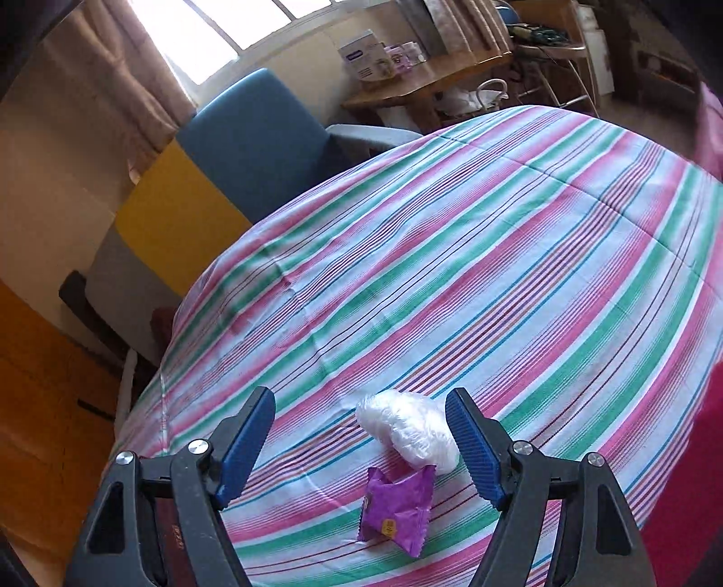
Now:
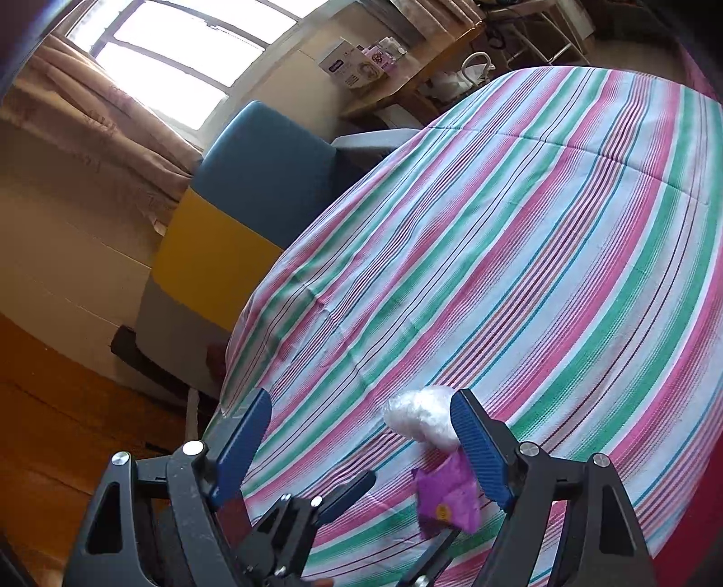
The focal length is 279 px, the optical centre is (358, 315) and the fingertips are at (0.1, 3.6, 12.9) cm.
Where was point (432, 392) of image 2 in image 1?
[411, 401]
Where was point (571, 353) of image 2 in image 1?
[547, 373]
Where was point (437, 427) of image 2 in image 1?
[408, 442]
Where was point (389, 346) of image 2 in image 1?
[357, 336]
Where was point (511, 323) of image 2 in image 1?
[490, 334]
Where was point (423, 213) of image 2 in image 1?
[413, 213]
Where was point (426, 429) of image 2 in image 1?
[397, 440]
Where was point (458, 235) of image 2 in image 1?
[447, 241]
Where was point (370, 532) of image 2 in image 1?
[318, 529]
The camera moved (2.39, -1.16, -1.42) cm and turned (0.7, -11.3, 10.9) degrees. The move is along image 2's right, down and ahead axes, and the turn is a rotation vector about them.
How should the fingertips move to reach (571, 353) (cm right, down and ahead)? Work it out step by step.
In image 1: (547, 373)
Lens distortion: significant, but it mostly cancels in the depth
Without the rotation = (547, 373) rotated by (-0.7, 11.3, -10.9) degrees = (651, 338)
Disparity in x = 651 - 571 = 80 px
Pixels from centre = 651 - 358 = 293 px
Depth = (focal length * move right - pixels from centre * move ahead) / disparity = (279 * 2.39 - 293 * (-1.42)) / 80 = (666.81 - (-416.06)) / 80 = 1082.87 / 80 = 13.5 cm
Right of the camera ~ 13.2 cm
Down from the camera ~ 2.4 cm
Offset = (right, down, depth) - fingertips = (13.2, 2.4, 13.5) - (0.1, 3.6, 12.9) = (13.1, -1.2, 0.6) cm
Between the fingers? no
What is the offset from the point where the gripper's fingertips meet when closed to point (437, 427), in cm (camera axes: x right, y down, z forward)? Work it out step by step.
In image 1: (408, 442)
Lens distortion: small
Without the rotation = (408, 442) rotated by (-0.7, 11.3, -10.9) degrees = (494, 437)
Disparity in x = 494 - 437 = 57 px
Pixels from centre = 494 - 358 = 136 px
Depth = (focal length * move right - pixels from centre * move ahead) / disparity = (279 * 2.39 - 136 * (-1.42)) / 57 = (666.81 - (-193.12)) / 57 = 859.93 / 57 = 15.1 cm
Right of the camera ~ 4.7 cm
Down from the camera ~ 6.6 cm
Offset = (right, down, depth) - fingertips = (4.7, 6.6, 15.1) - (0.1, 3.6, 12.9) = (4.6, 3.0, 2.2) cm
Between the fingers? no
